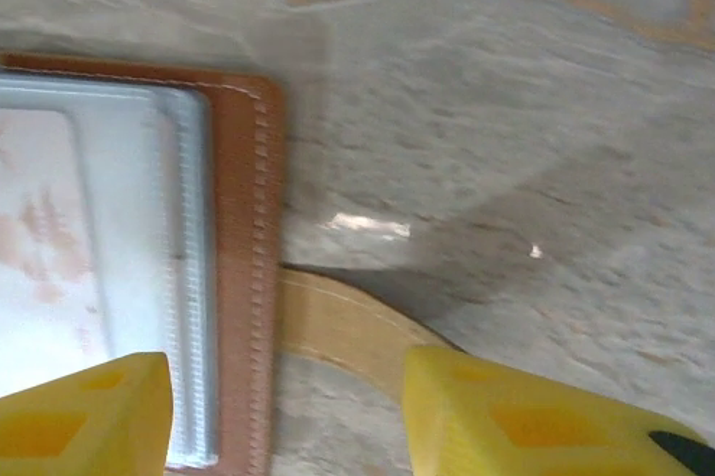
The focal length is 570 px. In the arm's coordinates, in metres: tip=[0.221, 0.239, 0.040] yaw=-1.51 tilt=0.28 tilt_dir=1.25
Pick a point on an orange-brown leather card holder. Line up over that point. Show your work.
Orange-brown leather card holder: pixel (244, 103)
Where the gripper would land: (318, 290)
Offset right in the image ≈ -0.014 m
Offset up in the image ≈ 0.040 m
Image right, in the arm's axes = (cos(yaw), sin(yaw)) = (cos(-1.51), sin(-1.51)) = (0.061, -0.998)
Image up, in the arm's axes = (-sin(yaw), cos(yaw)) = (0.998, 0.061)
Move = offset right × image right + offset up × image up = -0.014 × (0.061, -0.998) + 0.040 × (0.998, 0.061) = (0.039, 0.016) m
New position = tip + move = (0.221, 0.239) + (0.039, 0.016) = (0.260, 0.255) m
Distance to move = √(0.039² + 0.016²) = 0.042 m
Already lined up (within 0.02 m)? 0.042 ≥ 0.02, so no
